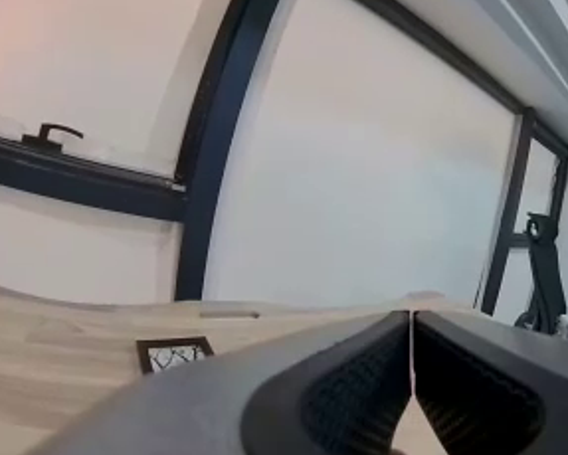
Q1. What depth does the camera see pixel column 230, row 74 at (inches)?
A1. 31.3 in

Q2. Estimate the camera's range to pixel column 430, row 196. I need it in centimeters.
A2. 128.8 cm

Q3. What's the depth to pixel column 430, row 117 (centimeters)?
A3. 117.1 cm

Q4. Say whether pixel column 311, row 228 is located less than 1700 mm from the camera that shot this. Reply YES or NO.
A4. YES

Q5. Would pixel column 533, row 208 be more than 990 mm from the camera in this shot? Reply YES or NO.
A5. YES

